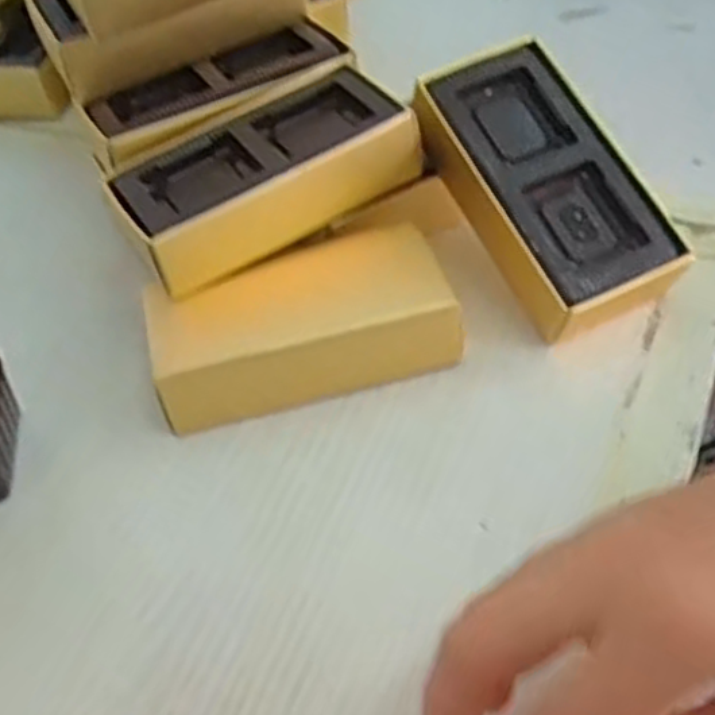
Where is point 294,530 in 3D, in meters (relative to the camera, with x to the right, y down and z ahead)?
(-0.021, 0.059, 0.324)

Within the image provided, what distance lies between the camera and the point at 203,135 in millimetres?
386

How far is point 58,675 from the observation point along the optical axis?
0.298 metres

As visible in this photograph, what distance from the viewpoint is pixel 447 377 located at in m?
0.368

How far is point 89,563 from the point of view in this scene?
32.3cm

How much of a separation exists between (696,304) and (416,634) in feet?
0.582

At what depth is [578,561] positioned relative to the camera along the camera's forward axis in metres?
0.218

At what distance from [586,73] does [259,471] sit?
310 mm

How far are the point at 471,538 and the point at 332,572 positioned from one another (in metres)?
0.047

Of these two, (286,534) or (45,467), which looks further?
(45,467)

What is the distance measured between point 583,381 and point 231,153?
0.162 metres

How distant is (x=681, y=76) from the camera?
506mm

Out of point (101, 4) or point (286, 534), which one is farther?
point (101, 4)

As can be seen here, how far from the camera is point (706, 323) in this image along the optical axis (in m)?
0.376

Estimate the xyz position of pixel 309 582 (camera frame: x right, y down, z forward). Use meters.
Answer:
(-0.016, 0.073, 0.311)

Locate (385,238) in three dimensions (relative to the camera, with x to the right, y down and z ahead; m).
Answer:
(0.011, -0.048, 0.387)

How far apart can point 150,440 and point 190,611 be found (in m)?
0.078

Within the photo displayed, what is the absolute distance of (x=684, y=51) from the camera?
0.519 metres

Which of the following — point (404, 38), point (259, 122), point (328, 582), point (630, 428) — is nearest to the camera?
point (328, 582)

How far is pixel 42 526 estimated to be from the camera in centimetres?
33.6

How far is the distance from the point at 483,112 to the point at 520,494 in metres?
0.155

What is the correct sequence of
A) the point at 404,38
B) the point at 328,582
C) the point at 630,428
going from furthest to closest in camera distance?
the point at 404,38, the point at 630,428, the point at 328,582
